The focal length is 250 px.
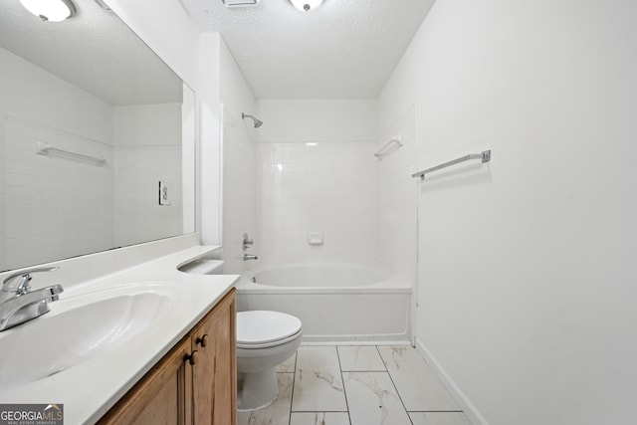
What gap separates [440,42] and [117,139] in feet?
5.81

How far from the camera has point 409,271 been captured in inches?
78.2

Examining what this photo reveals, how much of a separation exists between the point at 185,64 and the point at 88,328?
5.09 ft

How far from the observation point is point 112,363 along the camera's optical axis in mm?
441

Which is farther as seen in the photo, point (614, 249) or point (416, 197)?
point (416, 197)

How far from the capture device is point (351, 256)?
9.51ft

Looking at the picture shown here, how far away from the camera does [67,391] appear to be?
14.7 inches

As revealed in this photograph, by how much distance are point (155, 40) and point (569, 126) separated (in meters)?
1.79

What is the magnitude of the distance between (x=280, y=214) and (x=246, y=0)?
1.90 m

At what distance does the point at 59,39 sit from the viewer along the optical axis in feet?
2.75

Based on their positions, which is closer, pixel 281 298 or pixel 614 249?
pixel 614 249

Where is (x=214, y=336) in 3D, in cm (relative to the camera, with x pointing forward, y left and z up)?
(79, 32, -39)

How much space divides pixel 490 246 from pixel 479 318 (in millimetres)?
355

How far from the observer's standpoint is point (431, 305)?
1648 mm

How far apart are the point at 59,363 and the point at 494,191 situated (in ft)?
4.98

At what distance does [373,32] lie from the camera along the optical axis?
70.2 inches

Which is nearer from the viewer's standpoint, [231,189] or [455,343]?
[455,343]

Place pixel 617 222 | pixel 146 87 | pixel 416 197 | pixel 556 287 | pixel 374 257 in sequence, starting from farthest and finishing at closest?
pixel 374 257 > pixel 416 197 > pixel 146 87 > pixel 556 287 > pixel 617 222

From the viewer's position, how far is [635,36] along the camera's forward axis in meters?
0.61

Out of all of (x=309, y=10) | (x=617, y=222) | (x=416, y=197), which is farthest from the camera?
(x=416, y=197)

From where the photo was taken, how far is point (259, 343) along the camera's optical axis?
4.07 ft

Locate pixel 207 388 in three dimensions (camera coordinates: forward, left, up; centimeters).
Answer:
(73, 32, -51)

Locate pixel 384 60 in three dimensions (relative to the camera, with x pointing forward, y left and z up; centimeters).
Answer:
(212, -56, 128)
